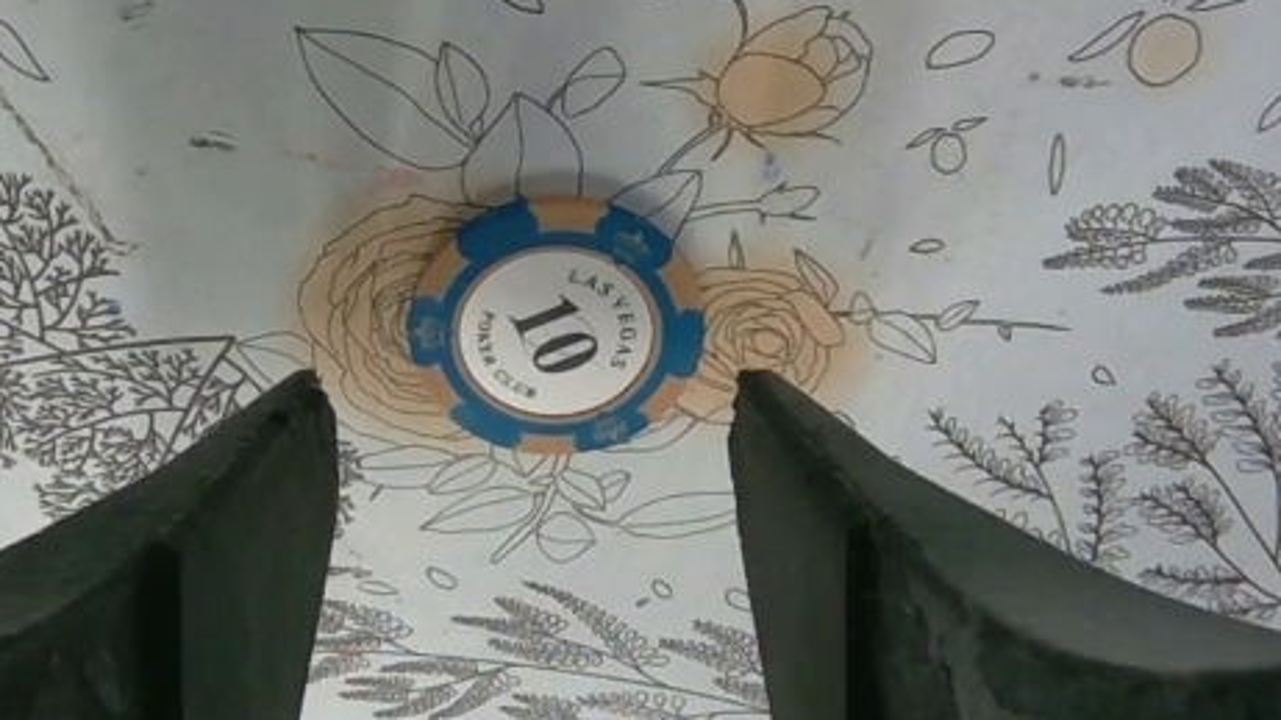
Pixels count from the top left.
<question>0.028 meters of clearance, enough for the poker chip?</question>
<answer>no</answer>
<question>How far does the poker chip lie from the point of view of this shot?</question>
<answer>0.162 meters</answer>
